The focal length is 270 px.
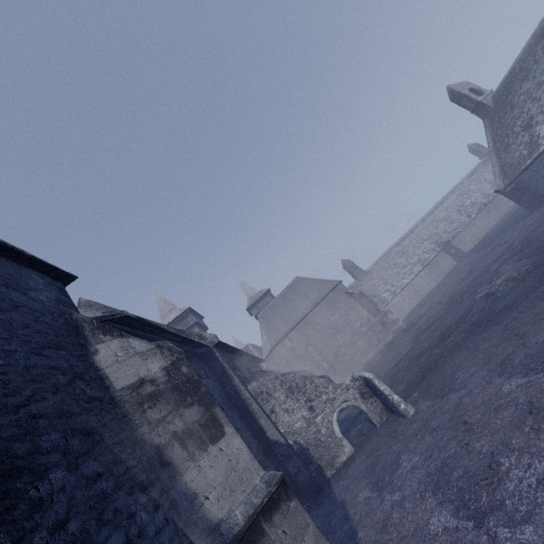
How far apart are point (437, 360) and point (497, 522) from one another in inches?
336

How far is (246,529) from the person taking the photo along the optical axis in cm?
342

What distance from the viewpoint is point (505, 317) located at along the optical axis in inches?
368

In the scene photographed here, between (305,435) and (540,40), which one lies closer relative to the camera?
(305,435)

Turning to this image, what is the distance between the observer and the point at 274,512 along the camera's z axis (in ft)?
12.4

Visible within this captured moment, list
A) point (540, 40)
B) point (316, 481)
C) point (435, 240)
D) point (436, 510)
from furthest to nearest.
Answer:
point (435, 240) > point (540, 40) > point (316, 481) > point (436, 510)

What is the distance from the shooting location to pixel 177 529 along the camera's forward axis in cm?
313

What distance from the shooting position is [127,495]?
9.53 feet

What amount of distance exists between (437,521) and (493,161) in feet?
94.6

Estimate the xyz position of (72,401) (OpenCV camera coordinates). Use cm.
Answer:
(-238, 155, 325)

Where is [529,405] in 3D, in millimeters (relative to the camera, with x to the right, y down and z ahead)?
(4830, 2499, 5109)

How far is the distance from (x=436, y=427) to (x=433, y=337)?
30.1 ft

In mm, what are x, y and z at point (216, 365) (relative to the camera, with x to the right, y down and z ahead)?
(-2455, 4141, 11992)

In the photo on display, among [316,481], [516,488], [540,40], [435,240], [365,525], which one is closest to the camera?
[516,488]

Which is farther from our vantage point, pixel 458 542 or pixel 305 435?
pixel 305 435

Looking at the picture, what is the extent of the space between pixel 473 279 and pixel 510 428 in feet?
59.2

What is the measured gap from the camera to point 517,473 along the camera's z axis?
4.14 metres

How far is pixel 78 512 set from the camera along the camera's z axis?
2363 millimetres

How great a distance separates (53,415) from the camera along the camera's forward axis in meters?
2.89

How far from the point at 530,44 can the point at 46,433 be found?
3369cm

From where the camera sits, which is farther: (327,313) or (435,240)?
(435,240)

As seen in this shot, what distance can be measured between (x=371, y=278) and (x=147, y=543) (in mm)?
45218

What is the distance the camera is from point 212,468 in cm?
390
